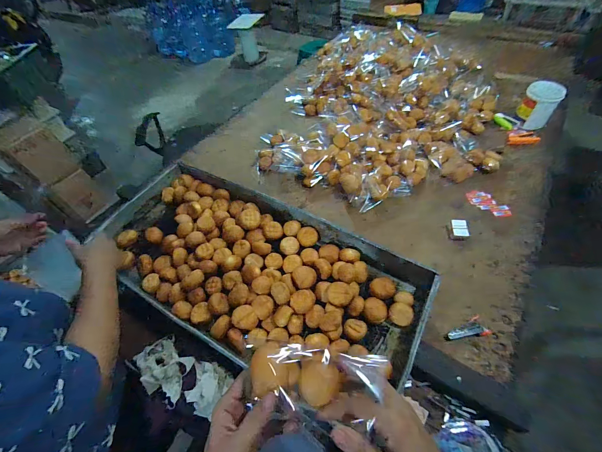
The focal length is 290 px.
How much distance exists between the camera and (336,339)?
0.604 meters

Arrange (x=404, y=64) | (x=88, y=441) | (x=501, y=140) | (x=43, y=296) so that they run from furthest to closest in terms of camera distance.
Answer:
(x=404, y=64), (x=501, y=140), (x=43, y=296), (x=88, y=441)

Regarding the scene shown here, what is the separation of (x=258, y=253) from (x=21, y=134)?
1.763 meters

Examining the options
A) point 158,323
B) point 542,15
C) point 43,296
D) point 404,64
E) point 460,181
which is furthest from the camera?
point 542,15

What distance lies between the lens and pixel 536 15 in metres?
1.360

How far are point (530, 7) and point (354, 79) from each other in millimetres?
986

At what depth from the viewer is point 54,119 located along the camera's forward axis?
70.38 inches

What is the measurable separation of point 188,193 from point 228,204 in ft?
0.465

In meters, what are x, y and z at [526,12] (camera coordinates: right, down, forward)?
(1.093, -1.031, 1.381)

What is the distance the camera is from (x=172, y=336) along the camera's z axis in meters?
0.621

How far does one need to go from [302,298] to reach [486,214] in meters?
0.622

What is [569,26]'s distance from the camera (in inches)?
52.03

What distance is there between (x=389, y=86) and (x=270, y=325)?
98.9 centimetres

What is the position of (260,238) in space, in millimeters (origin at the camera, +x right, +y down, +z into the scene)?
(-108, 34, 763)

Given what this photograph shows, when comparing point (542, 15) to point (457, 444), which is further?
point (542, 15)

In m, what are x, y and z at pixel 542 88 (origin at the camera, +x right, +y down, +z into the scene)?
(0.821, -0.467, 0.969)

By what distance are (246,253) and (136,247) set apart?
1.079ft

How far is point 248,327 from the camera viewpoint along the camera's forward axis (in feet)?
2.013

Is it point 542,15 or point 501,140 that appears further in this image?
point 542,15

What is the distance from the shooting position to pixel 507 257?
0.767m

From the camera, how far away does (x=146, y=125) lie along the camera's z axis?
1.656 metres

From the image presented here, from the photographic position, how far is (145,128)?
5.394 feet

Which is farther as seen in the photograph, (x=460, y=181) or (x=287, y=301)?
(x=460, y=181)
